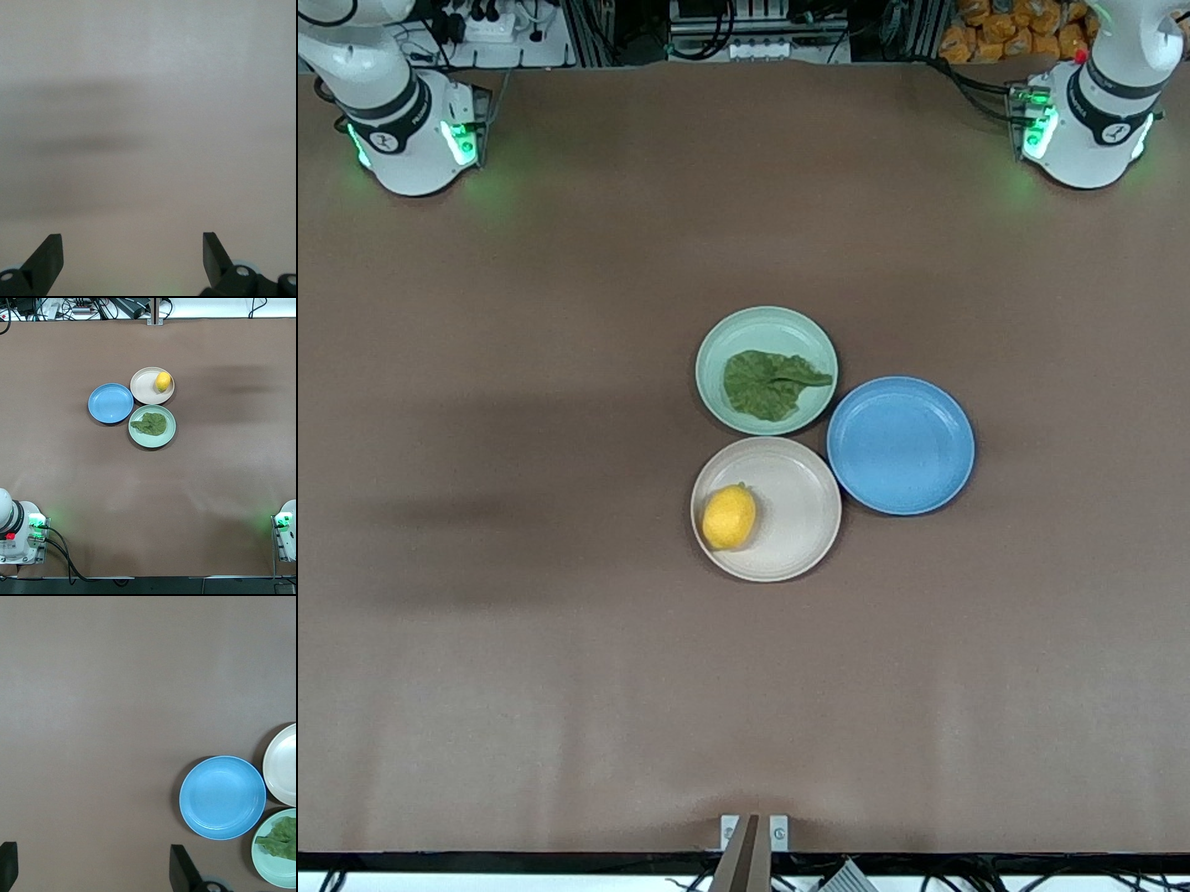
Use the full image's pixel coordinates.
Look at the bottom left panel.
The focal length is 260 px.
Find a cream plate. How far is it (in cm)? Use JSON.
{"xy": [289, 763], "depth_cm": 58.7}
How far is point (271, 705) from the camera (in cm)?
58.2
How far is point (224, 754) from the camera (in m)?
0.60
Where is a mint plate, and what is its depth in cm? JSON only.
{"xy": [282, 877], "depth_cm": 61.6}
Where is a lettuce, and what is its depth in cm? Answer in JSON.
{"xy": [290, 838], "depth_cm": 59.7}
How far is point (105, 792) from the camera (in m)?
0.61
